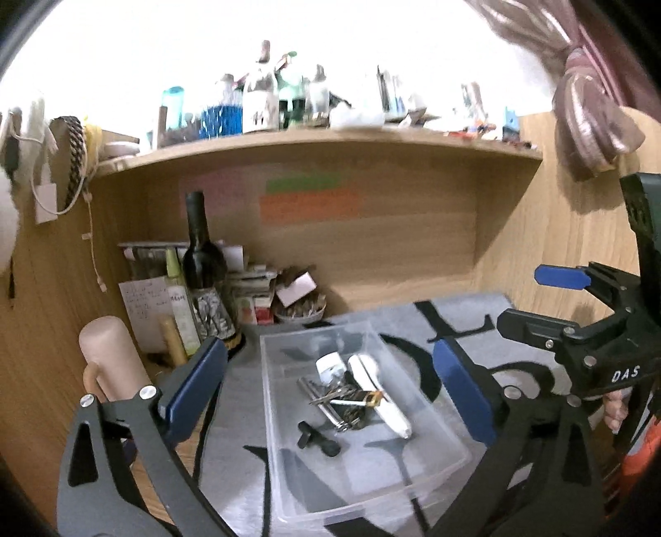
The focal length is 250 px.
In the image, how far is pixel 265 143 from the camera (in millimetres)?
267

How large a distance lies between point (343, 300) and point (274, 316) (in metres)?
0.18

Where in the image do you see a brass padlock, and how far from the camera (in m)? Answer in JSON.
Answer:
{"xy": [374, 399], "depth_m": 0.264}

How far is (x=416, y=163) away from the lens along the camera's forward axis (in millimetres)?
510

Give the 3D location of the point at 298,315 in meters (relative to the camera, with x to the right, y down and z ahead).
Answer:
(-0.061, 0.089, 0.472)

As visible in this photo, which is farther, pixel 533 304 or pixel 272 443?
pixel 533 304

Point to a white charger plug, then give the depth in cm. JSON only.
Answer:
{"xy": [329, 366], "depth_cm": 33.5}

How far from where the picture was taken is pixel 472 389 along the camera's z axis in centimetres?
7.2

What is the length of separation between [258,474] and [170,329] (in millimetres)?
276

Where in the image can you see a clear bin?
[364,474]

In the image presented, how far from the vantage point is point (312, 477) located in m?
0.20

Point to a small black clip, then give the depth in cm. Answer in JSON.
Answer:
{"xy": [317, 440], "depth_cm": 24.3}

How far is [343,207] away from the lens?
52.3 cm

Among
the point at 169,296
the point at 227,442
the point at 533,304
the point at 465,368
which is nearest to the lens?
the point at 465,368

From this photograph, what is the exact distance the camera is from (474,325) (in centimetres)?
45.7

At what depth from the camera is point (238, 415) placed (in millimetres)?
284

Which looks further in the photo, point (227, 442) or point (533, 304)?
point (533, 304)

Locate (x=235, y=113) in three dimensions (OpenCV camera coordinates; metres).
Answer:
(-0.130, -0.210, 0.281)

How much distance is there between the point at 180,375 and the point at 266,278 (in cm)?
36.8

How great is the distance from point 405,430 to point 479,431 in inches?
8.54

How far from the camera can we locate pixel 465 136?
0.30m
